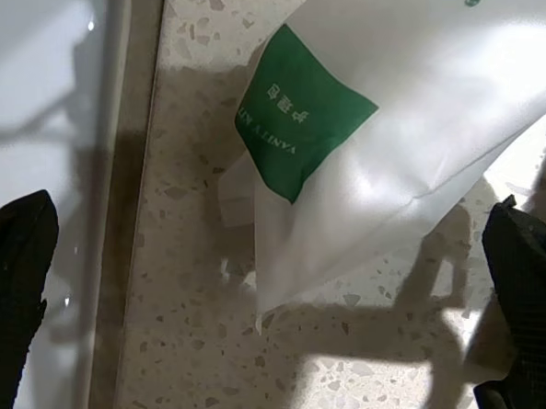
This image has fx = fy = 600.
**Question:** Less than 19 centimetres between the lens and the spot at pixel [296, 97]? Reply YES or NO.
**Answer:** YES

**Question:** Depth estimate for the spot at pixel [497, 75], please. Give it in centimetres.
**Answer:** approx. 10.6 centimetres

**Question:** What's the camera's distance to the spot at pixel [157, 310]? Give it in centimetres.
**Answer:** approx. 16.4 centimetres

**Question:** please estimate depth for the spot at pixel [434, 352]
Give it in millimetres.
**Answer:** approx. 163 millimetres

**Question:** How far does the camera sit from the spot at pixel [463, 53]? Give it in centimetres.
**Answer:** approx. 10.7 centimetres

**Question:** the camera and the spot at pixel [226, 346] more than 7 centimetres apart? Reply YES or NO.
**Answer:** YES

